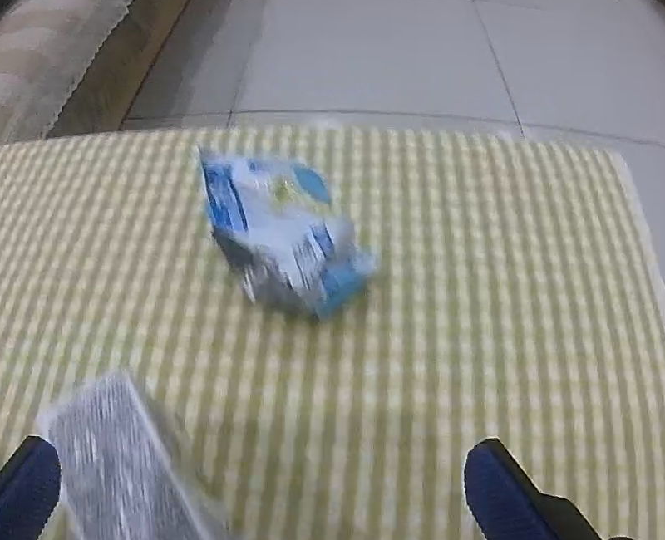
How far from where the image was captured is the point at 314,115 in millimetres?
993

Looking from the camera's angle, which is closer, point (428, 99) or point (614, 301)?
point (614, 301)

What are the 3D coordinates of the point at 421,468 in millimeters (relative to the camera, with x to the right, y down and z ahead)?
(35, 74, 181)

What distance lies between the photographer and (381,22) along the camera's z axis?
1.213m

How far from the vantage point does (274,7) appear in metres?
1.286

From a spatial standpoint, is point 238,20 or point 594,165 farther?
point 238,20

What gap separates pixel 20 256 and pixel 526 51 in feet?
4.077

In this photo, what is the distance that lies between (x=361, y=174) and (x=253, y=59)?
994 mm

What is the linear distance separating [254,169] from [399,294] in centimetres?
8.4

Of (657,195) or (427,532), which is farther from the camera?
(657,195)

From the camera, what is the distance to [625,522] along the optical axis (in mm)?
163

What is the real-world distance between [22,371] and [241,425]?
0.362 feet

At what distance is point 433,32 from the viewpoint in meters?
1.182

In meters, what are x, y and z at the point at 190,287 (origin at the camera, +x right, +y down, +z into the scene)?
(-0.065, 0.008, 0.229)

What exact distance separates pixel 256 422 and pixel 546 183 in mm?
197

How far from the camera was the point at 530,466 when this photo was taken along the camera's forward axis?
0.590ft

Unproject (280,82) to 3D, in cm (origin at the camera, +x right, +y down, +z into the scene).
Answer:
(-10.5, -41.2, 106.5)

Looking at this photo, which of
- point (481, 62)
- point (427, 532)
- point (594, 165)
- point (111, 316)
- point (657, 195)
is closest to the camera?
point (427, 532)

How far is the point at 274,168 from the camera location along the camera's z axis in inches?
9.50

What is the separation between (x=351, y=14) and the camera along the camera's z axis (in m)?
1.243

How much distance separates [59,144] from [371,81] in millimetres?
872

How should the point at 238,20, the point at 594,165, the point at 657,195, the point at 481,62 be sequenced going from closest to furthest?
the point at 594,165
the point at 657,195
the point at 481,62
the point at 238,20

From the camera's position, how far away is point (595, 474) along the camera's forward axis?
0.578 ft
